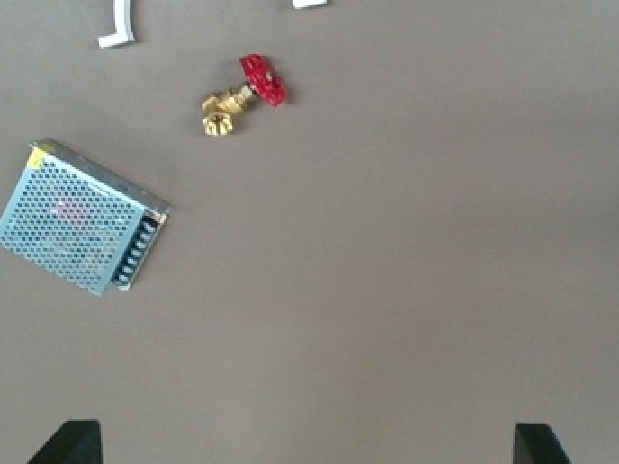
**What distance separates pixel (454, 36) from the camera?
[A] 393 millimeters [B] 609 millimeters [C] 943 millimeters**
B

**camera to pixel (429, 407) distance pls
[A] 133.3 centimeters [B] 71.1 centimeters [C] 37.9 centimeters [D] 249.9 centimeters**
B

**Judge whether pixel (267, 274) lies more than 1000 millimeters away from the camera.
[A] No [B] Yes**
A

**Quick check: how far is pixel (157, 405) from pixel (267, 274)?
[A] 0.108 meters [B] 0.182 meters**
B

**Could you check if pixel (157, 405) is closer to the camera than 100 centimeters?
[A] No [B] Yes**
B

